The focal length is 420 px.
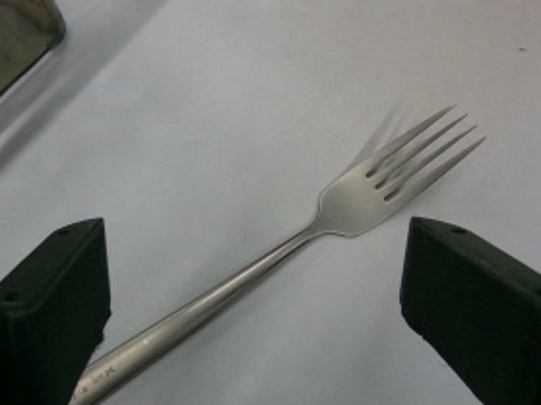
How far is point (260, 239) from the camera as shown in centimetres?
16.4

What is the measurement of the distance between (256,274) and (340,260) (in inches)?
1.30

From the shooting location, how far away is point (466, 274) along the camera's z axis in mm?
82

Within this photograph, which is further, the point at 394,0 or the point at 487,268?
the point at 394,0

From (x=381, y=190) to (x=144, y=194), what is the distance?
0.094 meters

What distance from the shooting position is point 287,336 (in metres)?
0.155

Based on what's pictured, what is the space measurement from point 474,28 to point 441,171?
0.242 feet

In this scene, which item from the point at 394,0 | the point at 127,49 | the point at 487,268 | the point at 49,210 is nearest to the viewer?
the point at 487,268

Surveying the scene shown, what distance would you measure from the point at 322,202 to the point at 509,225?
0.247 feet

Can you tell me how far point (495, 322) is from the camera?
76 mm

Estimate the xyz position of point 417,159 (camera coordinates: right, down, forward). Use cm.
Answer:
(6.0, -1.7, 18.1)

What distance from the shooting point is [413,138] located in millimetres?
183

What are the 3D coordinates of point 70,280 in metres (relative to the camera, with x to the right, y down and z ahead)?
(-0.036, 0.014, 0.071)

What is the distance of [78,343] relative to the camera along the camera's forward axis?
0.075 m

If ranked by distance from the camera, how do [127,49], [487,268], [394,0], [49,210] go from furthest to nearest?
[394,0] → [127,49] → [49,210] → [487,268]

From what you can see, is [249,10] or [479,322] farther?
[249,10]

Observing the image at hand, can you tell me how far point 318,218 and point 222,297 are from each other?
0.049m

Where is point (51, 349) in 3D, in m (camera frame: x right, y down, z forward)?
(-0.036, 0.024, 0.065)

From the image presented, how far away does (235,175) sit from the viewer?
0.170 m

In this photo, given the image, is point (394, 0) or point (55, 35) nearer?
point (55, 35)

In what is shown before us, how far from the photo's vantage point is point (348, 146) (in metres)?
0.179

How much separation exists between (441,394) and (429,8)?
0.543 ft

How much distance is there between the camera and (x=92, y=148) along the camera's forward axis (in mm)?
164
